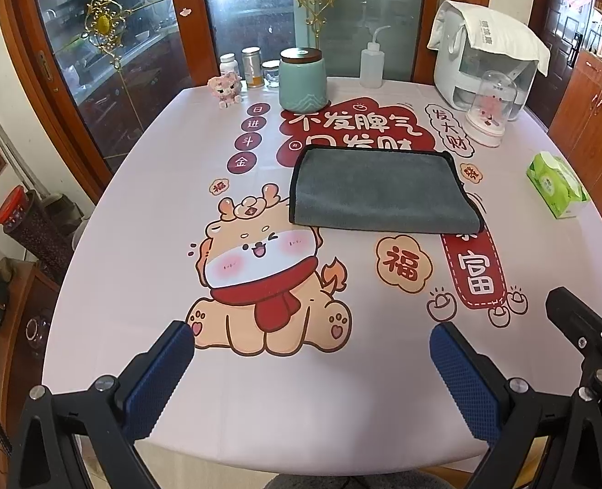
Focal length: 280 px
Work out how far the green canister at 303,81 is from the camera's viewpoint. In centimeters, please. I'd say 51.3 centimeters.
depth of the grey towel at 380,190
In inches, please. 16.6 inches, roughly.
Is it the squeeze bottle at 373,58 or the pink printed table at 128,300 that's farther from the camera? The squeeze bottle sits farther back.
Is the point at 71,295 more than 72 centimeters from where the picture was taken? No
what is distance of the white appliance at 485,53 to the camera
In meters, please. Approximately 0.443 meters.
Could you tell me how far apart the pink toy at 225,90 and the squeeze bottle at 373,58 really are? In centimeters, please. 37.9 centimeters
